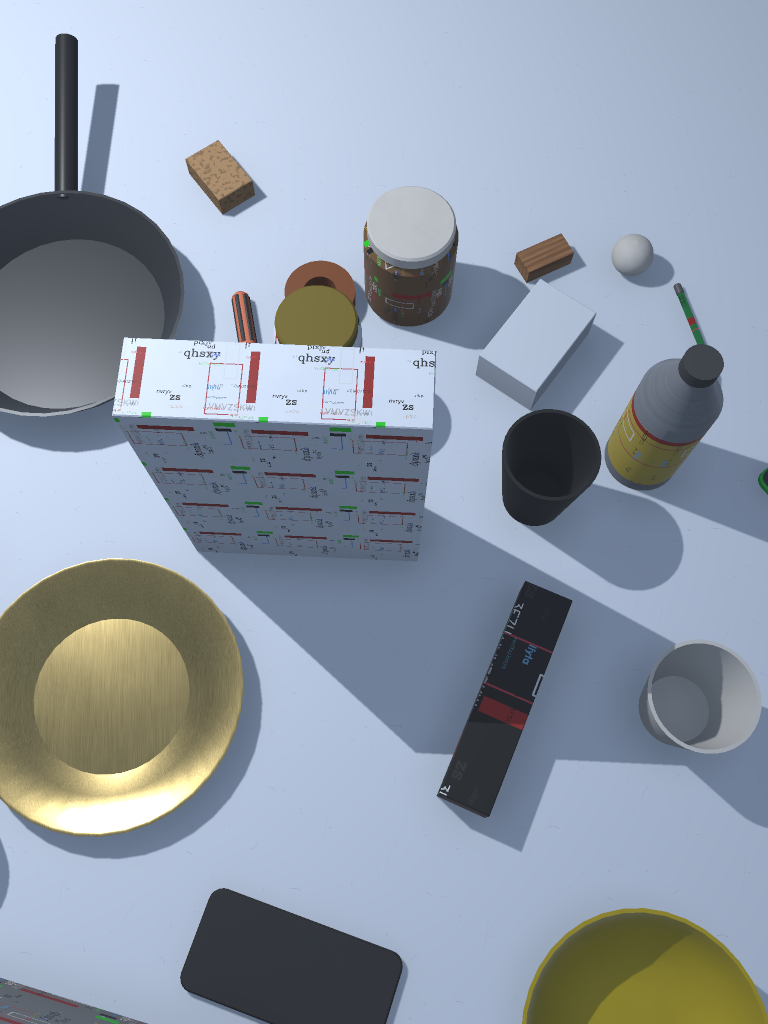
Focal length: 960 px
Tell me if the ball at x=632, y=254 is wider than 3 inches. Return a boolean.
false

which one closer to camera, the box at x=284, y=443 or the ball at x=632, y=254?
the box

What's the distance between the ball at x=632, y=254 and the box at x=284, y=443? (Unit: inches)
18.6 inches

